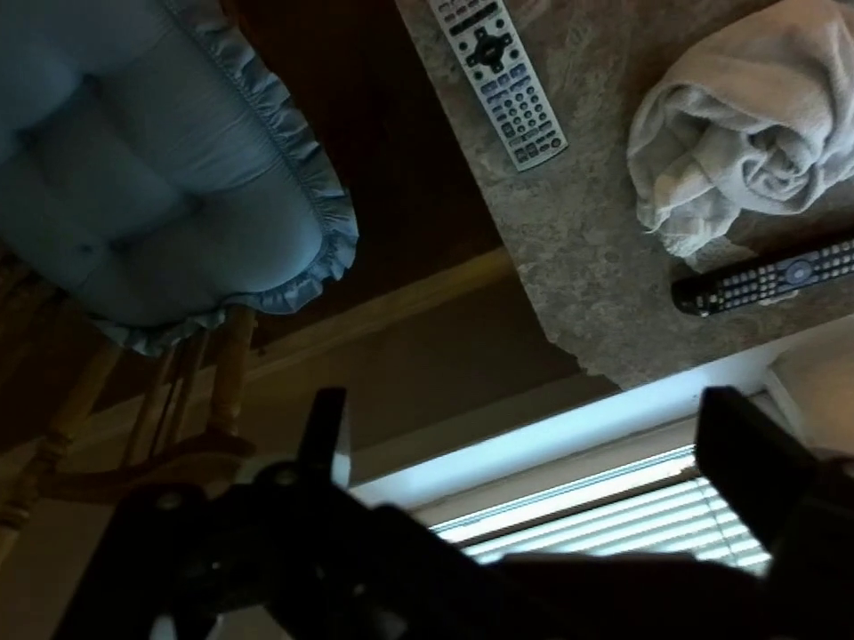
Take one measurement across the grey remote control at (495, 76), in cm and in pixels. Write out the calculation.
Actual span ≈ 5.0 cm
Edges: (473, 88), (529, 60)
Apparent span = √((529 - 473)² + (88 - 60)²) = 63 px
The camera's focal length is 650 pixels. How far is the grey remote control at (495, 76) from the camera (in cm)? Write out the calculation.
Depth = focal length · actual span / apparent span = 650 · 5.0 / 63 = 51.6 cm
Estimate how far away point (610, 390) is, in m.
0.90
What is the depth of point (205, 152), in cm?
69.0
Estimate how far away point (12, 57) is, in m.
0.66
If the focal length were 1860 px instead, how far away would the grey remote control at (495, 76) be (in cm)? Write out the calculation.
Depth = focal length · actual span / apparent span = 1860 · 5.0 / 63 = 147.6 cm
